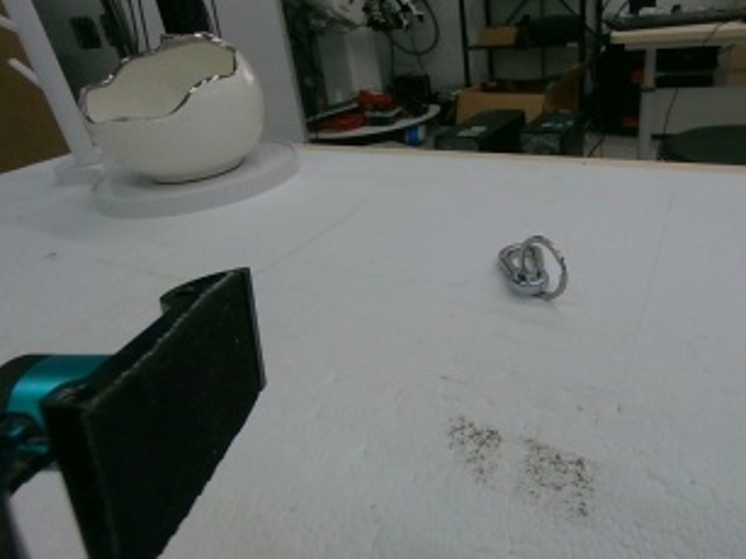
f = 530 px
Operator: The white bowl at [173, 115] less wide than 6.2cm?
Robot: No.
